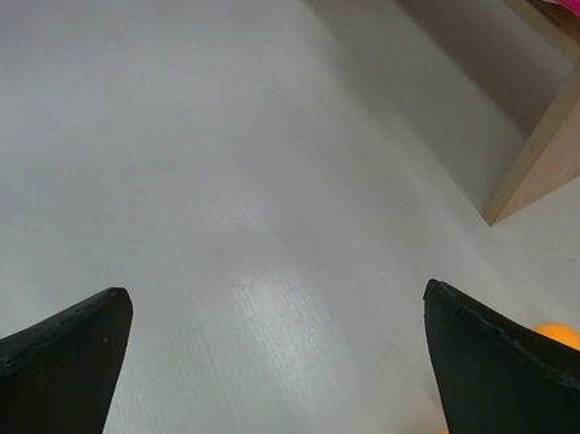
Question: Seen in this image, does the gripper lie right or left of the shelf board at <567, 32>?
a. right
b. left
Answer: b

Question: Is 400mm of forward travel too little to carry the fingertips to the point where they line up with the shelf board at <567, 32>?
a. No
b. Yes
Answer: a

